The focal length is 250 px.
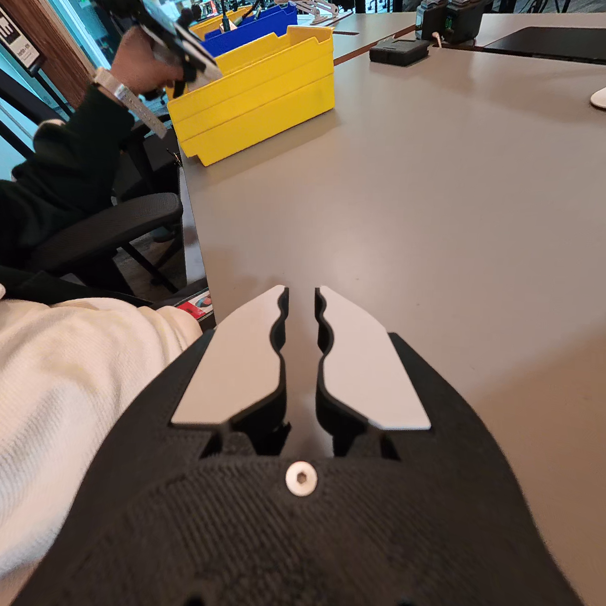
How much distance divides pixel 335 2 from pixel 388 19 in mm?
3748

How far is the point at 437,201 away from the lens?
0.265 m

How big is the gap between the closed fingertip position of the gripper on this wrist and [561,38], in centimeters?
65.3

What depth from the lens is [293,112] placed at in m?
0.448

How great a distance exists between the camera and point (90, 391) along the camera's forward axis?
18.3 centimetres

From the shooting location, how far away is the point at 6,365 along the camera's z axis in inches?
7.09

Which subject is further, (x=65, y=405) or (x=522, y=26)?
(x=522, y=26)

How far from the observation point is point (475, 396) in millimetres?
156

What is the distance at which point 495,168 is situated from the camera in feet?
0.895

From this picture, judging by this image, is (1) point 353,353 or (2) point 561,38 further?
(2) point 561,38

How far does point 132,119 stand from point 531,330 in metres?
0.606

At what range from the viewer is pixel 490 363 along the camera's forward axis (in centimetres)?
16.5

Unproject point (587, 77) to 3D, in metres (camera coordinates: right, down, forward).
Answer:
(0.368, -0.292, 0.329)

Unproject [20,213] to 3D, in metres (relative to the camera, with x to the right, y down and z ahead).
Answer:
(-0.376, -0.119, 0.338)

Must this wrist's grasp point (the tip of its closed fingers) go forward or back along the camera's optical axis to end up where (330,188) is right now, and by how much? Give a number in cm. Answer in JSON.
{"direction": "forward", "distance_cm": 18.3}

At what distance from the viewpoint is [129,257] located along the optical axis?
173.2 cm

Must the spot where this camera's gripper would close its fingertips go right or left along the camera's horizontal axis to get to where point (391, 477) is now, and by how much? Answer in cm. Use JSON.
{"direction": "right", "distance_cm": 1.8}

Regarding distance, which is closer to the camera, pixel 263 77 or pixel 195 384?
pixel 195 384

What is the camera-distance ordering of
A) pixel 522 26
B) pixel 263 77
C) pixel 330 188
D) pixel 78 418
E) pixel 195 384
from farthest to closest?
1. pixel 522 26
2. pixel 263 77
3. pixel 330 188
4. pixel 78 418
5. pixel 195 384

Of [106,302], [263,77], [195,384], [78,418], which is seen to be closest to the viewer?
[195,384]

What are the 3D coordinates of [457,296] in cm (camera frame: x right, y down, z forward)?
(12.0, -0.5, 19.8)

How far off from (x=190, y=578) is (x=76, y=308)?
1.011 feet

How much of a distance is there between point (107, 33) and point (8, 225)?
672.6cm

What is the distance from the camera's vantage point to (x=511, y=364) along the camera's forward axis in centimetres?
16.2

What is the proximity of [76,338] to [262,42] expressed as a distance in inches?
25.14

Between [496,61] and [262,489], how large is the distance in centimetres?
66.1

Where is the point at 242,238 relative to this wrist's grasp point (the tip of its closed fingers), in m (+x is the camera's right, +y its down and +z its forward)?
(-0.073, -0.072, 0.166)
